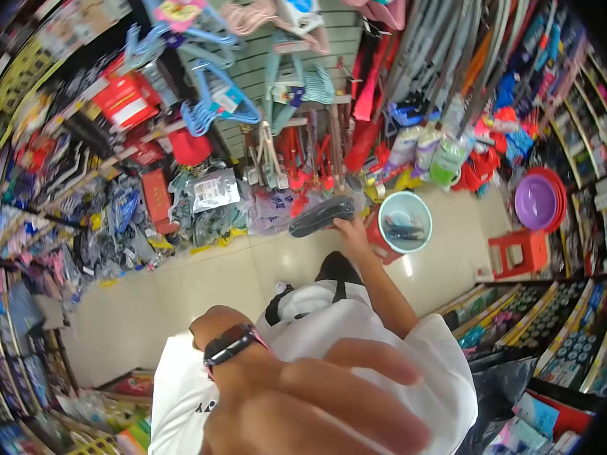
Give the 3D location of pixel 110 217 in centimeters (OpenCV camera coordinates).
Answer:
(-114.8, -6.5, 103.9)

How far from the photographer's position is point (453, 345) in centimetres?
24.7

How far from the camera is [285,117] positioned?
30.47 inches

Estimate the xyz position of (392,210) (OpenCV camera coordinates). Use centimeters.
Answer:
(50.2, -9.5, 124.4)

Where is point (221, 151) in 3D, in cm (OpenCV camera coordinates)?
(-40.4, -38.0, 106.4)

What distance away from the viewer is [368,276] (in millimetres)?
479

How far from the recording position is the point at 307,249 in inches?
65.10

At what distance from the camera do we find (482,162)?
49.21 inches

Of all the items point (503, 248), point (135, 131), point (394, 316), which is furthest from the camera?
point (503, 248)

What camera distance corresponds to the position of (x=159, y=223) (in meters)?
1.048

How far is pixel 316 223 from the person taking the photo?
495mm

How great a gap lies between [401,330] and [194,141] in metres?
0.918

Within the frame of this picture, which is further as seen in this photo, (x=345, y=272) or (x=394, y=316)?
(x=345, y=272)

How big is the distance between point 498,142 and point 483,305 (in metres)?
1.288

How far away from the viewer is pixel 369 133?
3.127 feet

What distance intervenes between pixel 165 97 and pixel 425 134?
1.119 m

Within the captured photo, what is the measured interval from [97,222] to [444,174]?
220.6 cm

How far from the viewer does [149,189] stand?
3.301 feet

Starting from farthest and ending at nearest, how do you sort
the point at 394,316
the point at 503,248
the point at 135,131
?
the point at 503,248, the point at 135,131, the point at 394,316

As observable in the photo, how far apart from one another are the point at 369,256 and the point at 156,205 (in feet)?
3.390

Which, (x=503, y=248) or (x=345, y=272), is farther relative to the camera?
(x=503, y=248)

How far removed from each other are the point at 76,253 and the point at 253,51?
1.729 m
